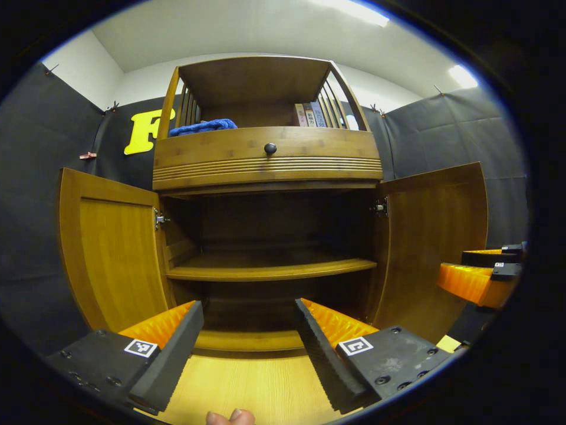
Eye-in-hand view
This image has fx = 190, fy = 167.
### Give the depth of the blue cloth near x=203, y=126 relative to the camera. Reply in plain English.
Estimated at 42.2 cm.

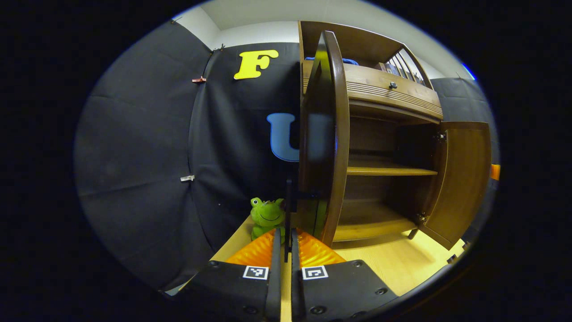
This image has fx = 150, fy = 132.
### Give the depth of the spot at x=212, y=240 relative to the camera. Reply in plain English.
Estimated at 84.6 cm.

